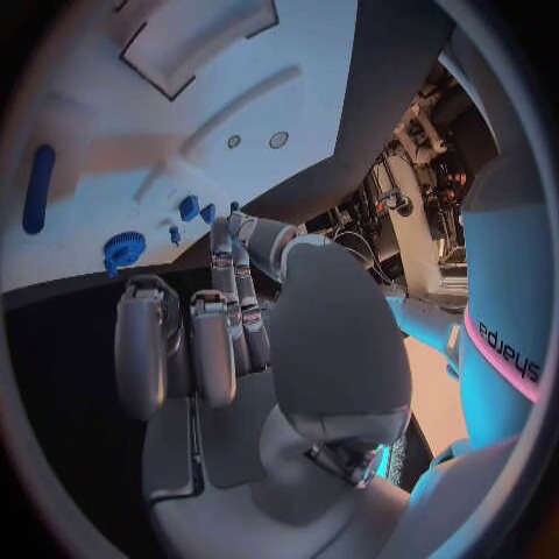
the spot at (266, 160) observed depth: 17 centimeters.
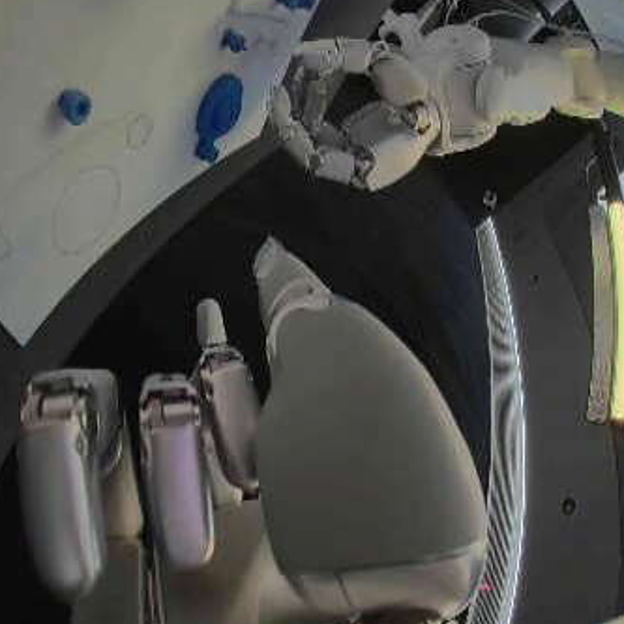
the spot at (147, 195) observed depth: 20 centimeters.
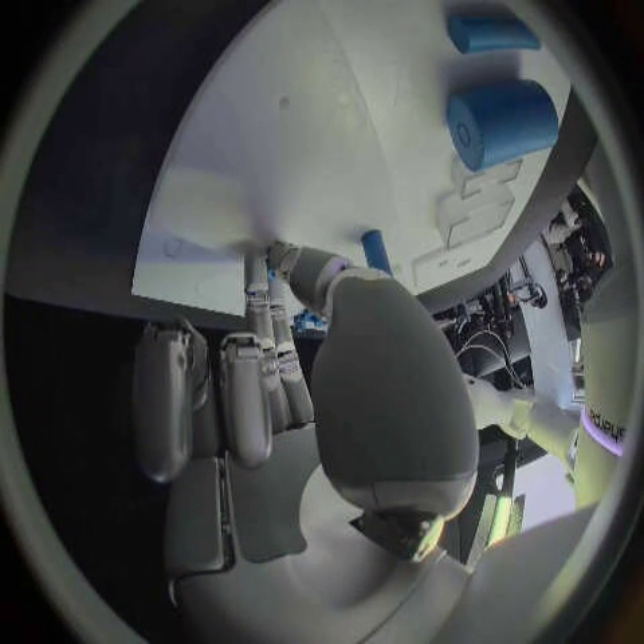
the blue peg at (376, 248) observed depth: 12 centimeters.
